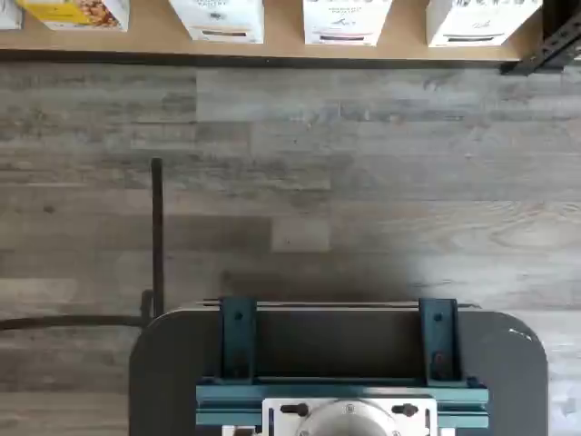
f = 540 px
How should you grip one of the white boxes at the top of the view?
Gently by its sides, without crushing it

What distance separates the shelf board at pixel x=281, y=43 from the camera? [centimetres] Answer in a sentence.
The shelf board at pixel x=281, y=43 has a depth from the camera of 92.4 centimetres.

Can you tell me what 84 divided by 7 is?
12

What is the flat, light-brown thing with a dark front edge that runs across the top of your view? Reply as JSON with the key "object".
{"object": "shelf"}

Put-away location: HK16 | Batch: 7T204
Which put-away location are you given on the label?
The put-away location is HK16.

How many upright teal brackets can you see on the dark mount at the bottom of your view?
Two

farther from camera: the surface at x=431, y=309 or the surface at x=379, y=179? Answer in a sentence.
As for the surface at x=431, y=309 and the surface at x=379, y=179, the farther away is the surface at x=379, y=179.

